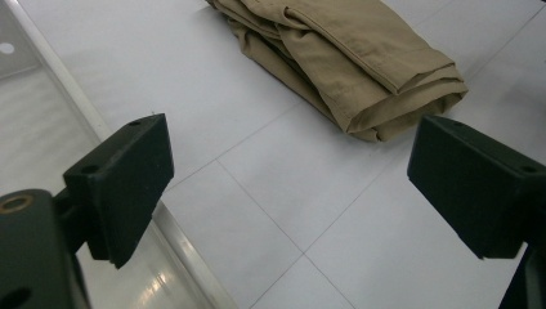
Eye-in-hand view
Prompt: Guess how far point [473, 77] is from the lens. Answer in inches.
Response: Its depth is about 12.1 inches.

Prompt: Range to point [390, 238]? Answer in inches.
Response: I'd estimate 7.6 inches.

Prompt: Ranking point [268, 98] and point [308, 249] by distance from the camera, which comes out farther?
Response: Point [268, 98] is farther.

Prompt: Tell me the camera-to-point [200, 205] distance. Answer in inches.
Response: About 7.4 inches from the camera.

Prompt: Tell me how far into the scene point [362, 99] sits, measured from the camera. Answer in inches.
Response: Depth: 7.9 inches.

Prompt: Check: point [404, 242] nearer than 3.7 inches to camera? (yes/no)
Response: no

